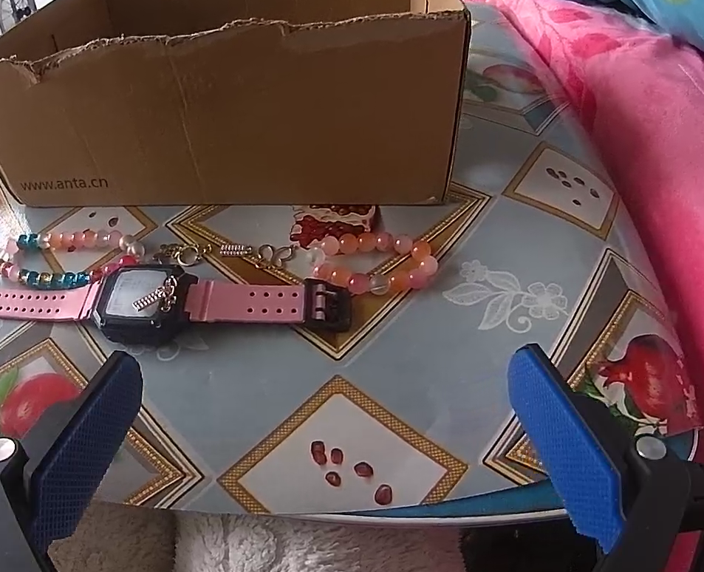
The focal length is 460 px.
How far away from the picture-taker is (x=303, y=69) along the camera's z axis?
19.1cm

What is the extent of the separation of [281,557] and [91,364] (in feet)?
0.42

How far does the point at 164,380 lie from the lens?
19.3 cm

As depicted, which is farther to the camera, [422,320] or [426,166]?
[426,166]

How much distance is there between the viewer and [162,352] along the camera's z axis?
0.20m

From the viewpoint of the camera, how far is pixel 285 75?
194 mm

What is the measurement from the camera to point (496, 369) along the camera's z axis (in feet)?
0.64

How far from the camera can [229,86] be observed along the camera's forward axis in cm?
19.8

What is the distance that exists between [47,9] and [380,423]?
15.04 inches

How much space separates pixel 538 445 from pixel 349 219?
181mm

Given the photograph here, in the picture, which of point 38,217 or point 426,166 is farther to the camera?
point 38,217

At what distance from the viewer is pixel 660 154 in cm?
26.5

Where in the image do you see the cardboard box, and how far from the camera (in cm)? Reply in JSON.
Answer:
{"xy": [238, 111], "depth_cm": 21.0}

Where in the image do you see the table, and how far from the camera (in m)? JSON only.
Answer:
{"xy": [401, 355], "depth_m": 0.202}

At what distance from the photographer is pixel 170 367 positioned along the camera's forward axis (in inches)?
7.75

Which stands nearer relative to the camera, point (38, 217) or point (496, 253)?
point (496, 253)

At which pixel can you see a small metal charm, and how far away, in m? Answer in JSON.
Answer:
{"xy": [154, 297], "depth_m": 0.200}

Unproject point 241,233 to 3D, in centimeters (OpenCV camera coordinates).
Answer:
(-6.2, -2.9, 25.0)

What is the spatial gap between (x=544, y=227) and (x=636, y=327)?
0.08 meters

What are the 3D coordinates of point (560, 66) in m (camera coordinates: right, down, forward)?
(0.221, -0.219, 0.395)
